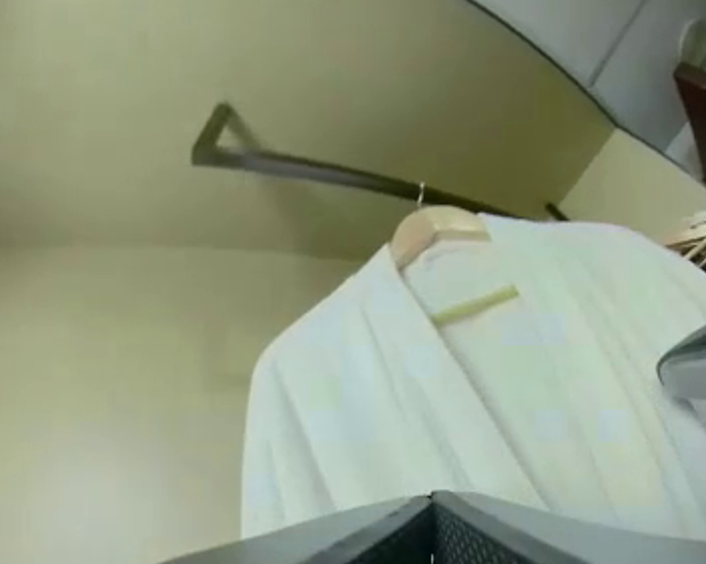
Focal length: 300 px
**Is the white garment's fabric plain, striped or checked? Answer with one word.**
Plain

**Please identify which of pixel (x=420, y=504) and pixel (x=205, y=414) is nearest the camera.**
Pixel (x=420, y=504).

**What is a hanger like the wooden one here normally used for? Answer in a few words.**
Hanging up clothes

**What depth does the camera see the dark metal rail near (x=305, y=173) at?**
Approx. 15.7 inches.

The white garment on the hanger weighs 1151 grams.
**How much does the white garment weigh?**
The white garment weighs 1151 grams.

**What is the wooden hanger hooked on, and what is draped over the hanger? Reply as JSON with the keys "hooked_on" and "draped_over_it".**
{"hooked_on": "dark metal rail", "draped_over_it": "white garment"}

**how far past pixel (x=311, y=348) is pixel (x=351, y=143), depth-wise**
Approx. 11.3 inches.

